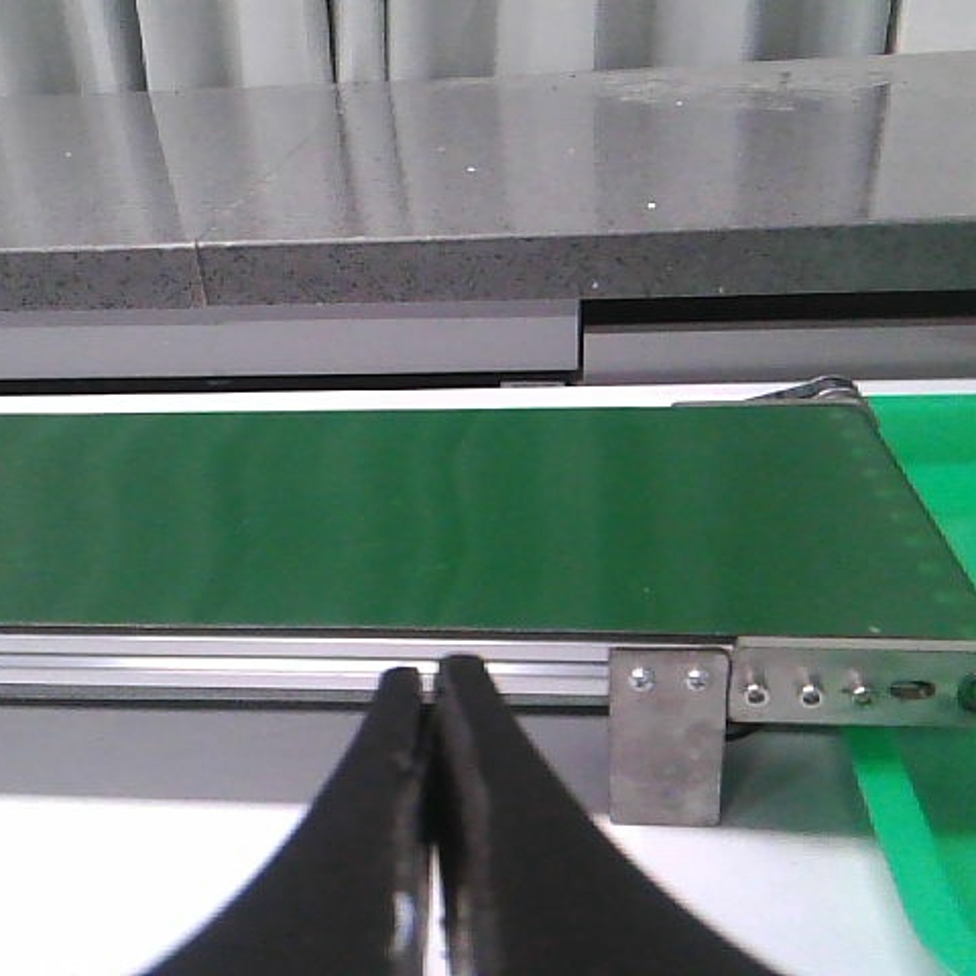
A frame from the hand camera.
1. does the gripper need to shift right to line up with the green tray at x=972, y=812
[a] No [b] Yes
[b]
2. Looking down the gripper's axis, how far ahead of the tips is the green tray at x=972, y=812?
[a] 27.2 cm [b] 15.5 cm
[b]
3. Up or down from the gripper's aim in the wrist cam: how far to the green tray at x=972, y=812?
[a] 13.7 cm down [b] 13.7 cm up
[a]
